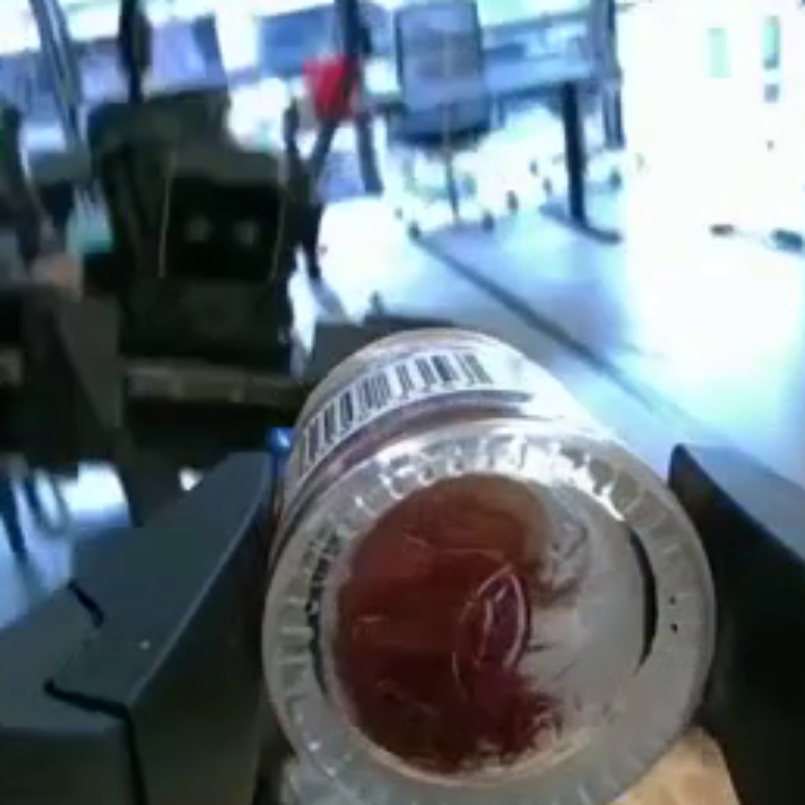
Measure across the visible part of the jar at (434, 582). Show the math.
True size: about 3.8 cm
Opposite edges: (273, 563), (713, 615)
Size in the image = sqrt((713 - 273)^2 + (615 - 563)^2) = 443 px
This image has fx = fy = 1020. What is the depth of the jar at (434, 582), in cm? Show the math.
Depth = focal length * true size / size in the image = 1020 * 3.8 / 443 = 8.7 cm
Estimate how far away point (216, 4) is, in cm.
461.0
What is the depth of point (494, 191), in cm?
510.8
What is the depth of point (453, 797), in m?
0.088
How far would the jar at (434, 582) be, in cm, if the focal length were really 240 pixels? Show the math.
Depth = focal length * true size / size in the image = 240 * 3.8 / 443 = 2.1 cm
